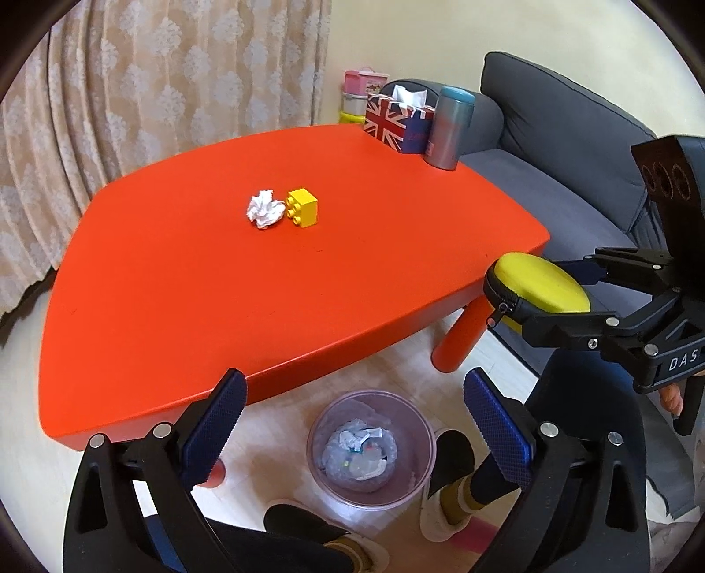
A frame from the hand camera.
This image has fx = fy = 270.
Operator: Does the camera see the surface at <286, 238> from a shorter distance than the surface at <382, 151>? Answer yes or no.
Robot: yes
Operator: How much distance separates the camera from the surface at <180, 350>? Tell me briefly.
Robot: The z-distance from the camera to the surface at <180, 350> is 7.0 inches.
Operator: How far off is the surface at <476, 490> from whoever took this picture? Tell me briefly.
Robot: The depth of the surface at <476, 490> is 13.5 inches.
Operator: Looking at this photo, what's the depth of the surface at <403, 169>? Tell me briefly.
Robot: In camera coordinates, the surface at <403, 169> has a depth of 16.5 inches.
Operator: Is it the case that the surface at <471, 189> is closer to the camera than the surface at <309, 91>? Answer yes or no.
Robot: yes
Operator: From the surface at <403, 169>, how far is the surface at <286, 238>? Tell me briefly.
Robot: Measured in 3D, the distance from the surface at <403, 169> to the surface at <286, 238> is 10.4 inches.
